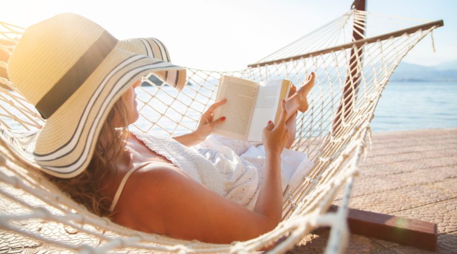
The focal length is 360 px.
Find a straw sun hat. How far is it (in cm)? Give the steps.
Pixel: (79, 83)
Opposite edges: (34, 159), (116, 39)
Apparent span = sqrt((116 - 34)^2 + (159 - 39)^2) = 145 px
Physical span: about 29.0 cm
Depth = focal length * physical span / apparent span = 360 * 29.0 / 145 = 72.0 cm
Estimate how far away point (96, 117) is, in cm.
68.4
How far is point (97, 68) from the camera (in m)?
0.714
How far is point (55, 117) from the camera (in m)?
0.717
